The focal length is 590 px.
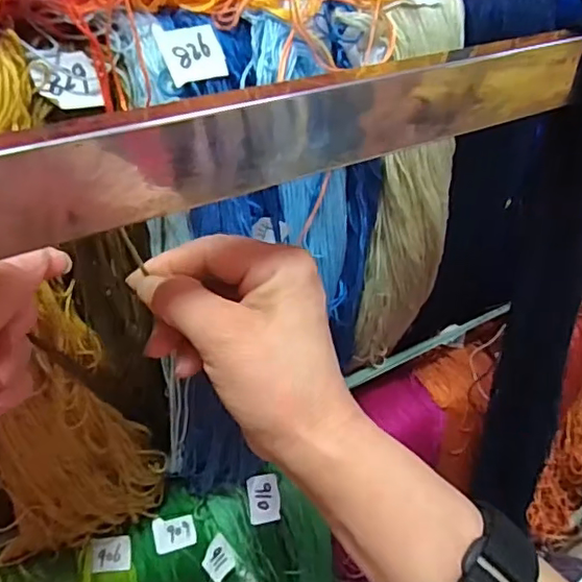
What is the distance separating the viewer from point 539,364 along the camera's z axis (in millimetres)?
348

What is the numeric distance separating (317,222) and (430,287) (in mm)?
130

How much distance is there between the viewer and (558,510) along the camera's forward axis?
0.528 meters

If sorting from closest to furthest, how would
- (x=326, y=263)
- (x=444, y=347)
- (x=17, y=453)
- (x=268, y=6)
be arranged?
(x=268, y=6), (x=17, y=453), (x=326, y=263), (x=444, y=347)

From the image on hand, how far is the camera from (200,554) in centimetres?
38.6

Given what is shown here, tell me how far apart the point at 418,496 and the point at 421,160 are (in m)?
0.176

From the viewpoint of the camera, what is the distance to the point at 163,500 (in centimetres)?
38.9

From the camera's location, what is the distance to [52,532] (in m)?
0.334

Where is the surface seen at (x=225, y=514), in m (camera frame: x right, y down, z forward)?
(-0.042, 0.145, 0.398)

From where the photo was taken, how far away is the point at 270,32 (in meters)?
0.250

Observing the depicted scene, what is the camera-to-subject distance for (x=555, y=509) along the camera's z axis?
20.78 inches

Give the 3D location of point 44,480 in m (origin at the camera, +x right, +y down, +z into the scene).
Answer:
(-0.119, 0.091, 0.301)

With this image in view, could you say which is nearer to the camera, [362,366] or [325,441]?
[325,441]

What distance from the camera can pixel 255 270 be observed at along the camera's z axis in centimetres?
23.5

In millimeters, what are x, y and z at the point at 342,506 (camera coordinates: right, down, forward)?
(20, 80, 223)

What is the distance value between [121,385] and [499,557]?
7.54 inches

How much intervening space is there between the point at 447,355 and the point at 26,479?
1.056 feet

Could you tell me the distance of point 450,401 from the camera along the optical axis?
46.7 cm

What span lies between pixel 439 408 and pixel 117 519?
24.3 cm

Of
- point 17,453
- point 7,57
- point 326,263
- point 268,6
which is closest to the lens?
point 7,57

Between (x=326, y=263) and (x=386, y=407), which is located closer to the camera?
(x=326, y=263)

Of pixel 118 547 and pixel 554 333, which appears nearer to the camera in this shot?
pixel 554 333

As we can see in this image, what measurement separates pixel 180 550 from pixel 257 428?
197mm
